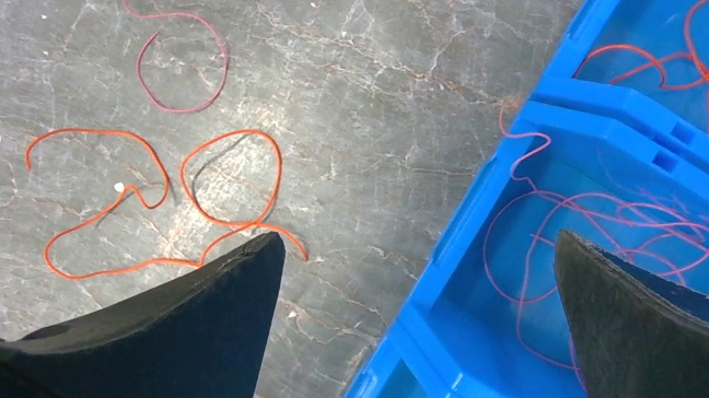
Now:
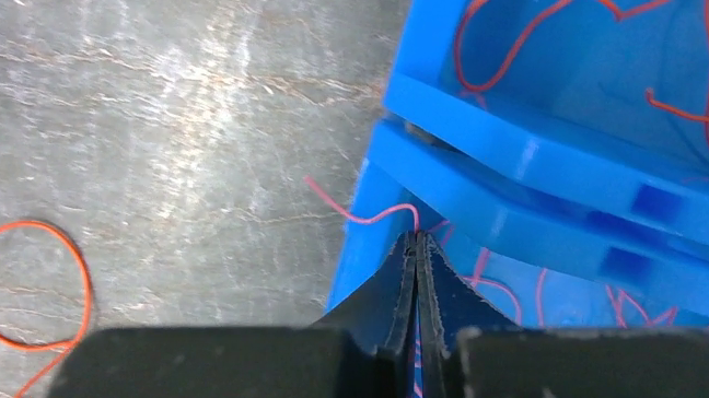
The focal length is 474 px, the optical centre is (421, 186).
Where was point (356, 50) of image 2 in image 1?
[500, 76]
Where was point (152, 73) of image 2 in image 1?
[374, 60]
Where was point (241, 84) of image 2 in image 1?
[425, 79]
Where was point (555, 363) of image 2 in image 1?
on the gripper
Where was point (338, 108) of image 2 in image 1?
[480, 107]
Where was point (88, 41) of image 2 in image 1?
[343, 34]
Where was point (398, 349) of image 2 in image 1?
on the gripper
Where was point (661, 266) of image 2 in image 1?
[680, 163]
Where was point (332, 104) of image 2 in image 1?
[477, 104]
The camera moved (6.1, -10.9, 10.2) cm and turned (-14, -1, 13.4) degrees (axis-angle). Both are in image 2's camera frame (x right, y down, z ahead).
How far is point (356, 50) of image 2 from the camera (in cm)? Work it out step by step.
Match in image 1: (500, 76)
Lens distortion: small
With the camera's turn undone = (500, 76) rotated by (14, 1, -13.4) degrees = (472, -74)
Shift in y = -74 - 50 = -124 px
Pixels from centre = -74 - 186 = -260 px
Depth = (focal length * move down - pixels from centre * move ahead) / shift = (474 * (-10.9) - (-260) * 10.2) / (-124) = (-5166.6 - (-2652)) / (-124) = -2514.6 / (-124) = 20.3 cm
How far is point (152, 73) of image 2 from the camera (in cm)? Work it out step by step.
Match in image 1: (374, 60)
Lens distortion: small
With the camera's turn undone = (374, 60) rotated by (14, 1, -13.4) degrees = (333, -58)
Shift in x = 333 - 152 = 181 px
Pixels from centre = 333 - 421 = -88 px
Depth = (focal length * move right - pixels from centre * move ahead) / shift = (474 * 6.1 - (-88) * 10.2) / 181 = (2891.4 - (-897.6)) / 181 = 3789 / 181 = 20.9 cm
